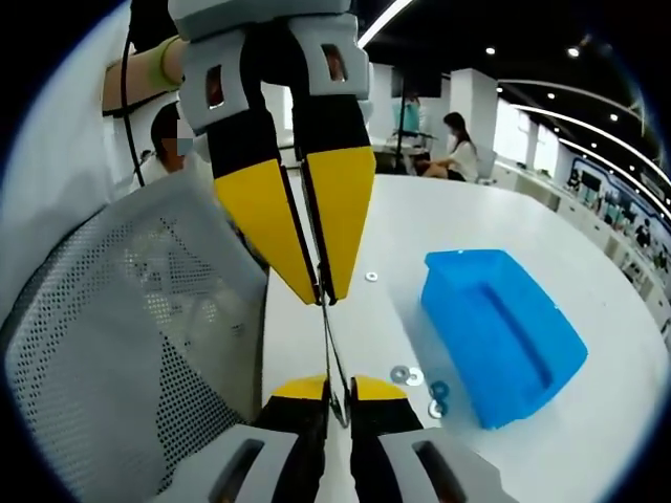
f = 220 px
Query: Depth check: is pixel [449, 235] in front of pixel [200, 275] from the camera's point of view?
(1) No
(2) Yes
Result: 1
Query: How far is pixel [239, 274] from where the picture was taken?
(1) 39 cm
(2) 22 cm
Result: 2
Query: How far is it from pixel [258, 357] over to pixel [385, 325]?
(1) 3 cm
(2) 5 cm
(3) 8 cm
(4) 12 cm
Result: 4
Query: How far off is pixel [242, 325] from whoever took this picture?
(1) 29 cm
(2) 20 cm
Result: 2
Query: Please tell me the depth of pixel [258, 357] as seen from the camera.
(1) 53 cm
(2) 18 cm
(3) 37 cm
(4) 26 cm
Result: 2
